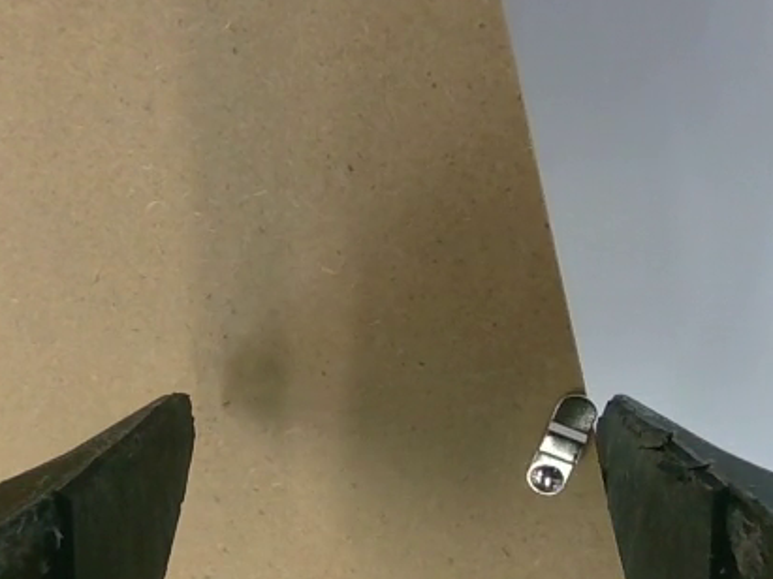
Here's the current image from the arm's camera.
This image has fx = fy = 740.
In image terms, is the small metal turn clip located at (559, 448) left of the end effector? nope
